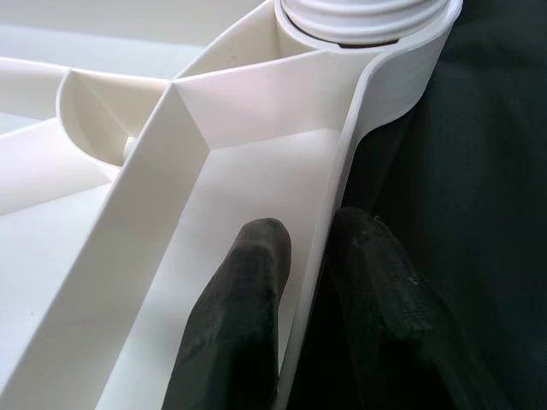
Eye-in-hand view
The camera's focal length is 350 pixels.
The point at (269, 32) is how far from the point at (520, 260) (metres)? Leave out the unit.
0.118
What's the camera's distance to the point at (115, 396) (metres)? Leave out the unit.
0.107
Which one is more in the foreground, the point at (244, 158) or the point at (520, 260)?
point at (520, 260)
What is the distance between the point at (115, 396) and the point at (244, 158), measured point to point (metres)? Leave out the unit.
0.098
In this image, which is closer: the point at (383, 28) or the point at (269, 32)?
point at (383, 28)
